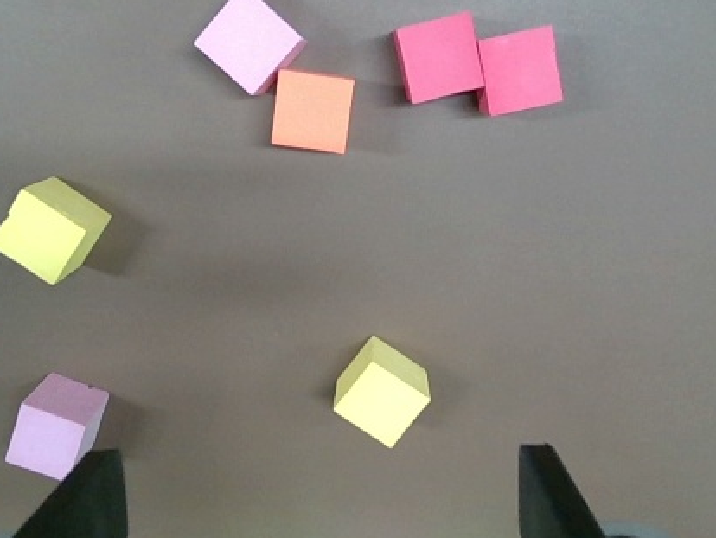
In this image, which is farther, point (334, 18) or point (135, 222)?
point (135, 222)

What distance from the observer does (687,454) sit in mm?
669

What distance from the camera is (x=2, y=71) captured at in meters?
0.574

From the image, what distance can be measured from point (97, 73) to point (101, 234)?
14.5cm

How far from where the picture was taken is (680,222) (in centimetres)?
59.8

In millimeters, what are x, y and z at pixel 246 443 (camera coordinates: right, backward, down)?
(-110, -678, 171)

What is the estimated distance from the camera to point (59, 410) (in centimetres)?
61.3

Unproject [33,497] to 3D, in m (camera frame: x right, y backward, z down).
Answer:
(-0.330, -0.703, 0.232)

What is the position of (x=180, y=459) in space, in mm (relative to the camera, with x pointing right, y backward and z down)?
(-177, -686, 189)

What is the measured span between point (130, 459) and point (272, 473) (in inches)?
5.61

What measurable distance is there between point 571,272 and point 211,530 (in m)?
0.446

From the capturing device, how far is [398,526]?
70.3 centimetres

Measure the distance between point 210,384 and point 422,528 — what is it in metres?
0.262

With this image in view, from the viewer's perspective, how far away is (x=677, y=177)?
0.586m

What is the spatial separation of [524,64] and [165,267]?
36.5 cm

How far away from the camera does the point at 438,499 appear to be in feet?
2.270

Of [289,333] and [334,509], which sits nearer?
[289,333]

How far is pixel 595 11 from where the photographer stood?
54.5cm

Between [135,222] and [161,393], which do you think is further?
[161,393]

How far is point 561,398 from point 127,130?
0.476 metres

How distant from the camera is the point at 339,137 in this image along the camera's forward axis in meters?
0.521
